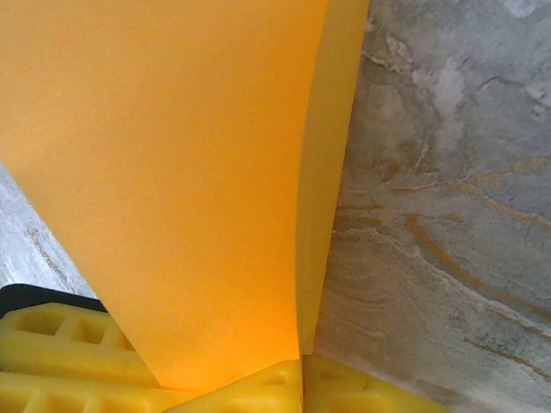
Q: What tool-frame translation puts the tip on the orange-yellow paper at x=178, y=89?
A: 1.2 in to the left, 2.5 in up and 1.1 in forward
